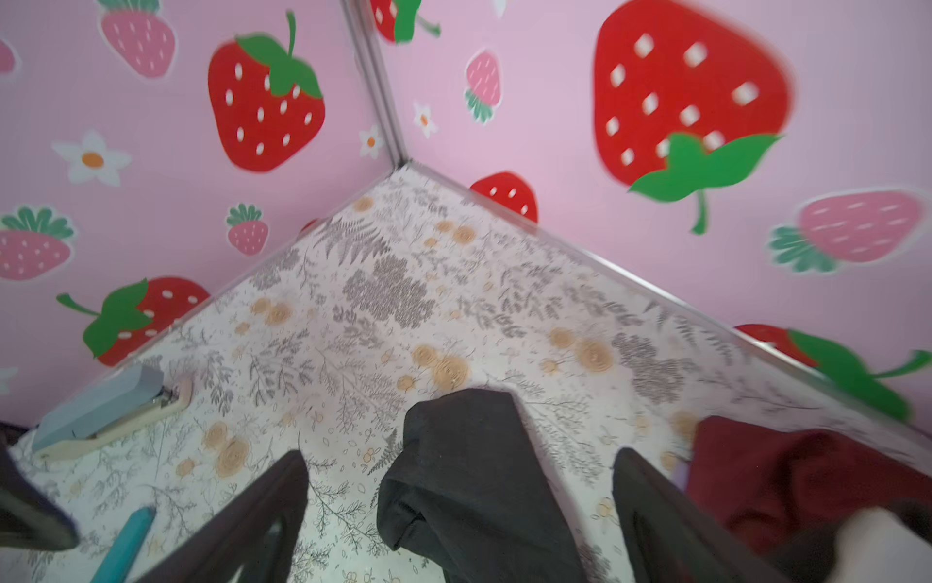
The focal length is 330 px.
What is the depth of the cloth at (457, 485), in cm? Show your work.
Actual size ≈ 14.2 cm
Edges: (380, 485), (548, 485)
Apparent size = 548 − 380 = 168 px
Depth = focal length × actual size / apparent size = 330 × 14.2 / 168 = 27.9 cm
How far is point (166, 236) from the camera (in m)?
0.50
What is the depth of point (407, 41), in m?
0.51
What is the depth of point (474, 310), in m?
0.45
